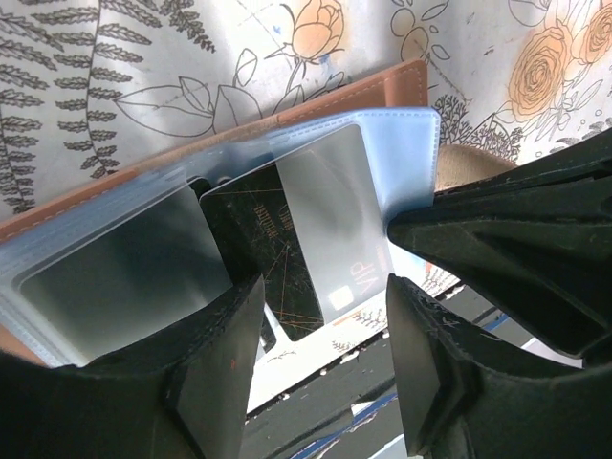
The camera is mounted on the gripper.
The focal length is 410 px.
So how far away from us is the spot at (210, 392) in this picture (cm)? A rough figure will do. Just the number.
8
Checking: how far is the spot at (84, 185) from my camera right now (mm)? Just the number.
115
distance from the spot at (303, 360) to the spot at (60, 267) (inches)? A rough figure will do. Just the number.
5
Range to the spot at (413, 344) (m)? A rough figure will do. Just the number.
0.10
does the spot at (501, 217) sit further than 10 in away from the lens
no
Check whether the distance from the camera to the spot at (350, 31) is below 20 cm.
yes
